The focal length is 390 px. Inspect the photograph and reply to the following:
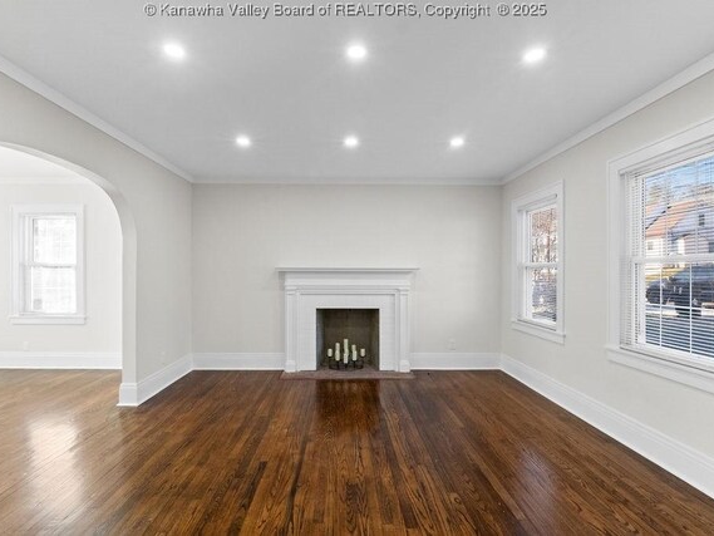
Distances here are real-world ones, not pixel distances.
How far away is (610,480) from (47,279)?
267 inches

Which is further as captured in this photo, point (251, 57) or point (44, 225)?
point (44, 225)

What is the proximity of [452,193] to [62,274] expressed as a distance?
18.6 feet

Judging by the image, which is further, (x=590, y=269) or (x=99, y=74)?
(x=590, y=269)

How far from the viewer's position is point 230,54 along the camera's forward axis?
2.27 metres

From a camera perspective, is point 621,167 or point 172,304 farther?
point 172,304

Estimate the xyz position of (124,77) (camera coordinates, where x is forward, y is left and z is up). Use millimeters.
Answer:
(2539, 1561, 1282)

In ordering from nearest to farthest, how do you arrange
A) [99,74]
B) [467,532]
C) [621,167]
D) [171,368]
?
[467,532]
[99,74]
[621,167]
[171,368]

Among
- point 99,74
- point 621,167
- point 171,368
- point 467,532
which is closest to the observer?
point 467,532

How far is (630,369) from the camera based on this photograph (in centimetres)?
312

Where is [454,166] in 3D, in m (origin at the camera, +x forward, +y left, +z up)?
(4.81, -1.20, 1.26)

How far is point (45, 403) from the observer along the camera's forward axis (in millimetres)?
3859

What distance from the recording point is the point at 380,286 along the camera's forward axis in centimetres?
532

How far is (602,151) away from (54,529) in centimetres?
467

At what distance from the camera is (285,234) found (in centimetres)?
540

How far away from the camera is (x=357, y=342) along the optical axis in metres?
5.66

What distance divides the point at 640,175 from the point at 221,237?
15.5ft

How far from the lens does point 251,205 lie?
17.6 feet

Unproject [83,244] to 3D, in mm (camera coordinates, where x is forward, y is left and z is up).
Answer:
(5247, 3815, 333)

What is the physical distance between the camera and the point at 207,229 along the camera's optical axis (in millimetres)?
5334

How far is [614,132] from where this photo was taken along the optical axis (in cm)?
330

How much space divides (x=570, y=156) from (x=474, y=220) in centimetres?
172

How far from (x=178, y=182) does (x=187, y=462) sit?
3.50m
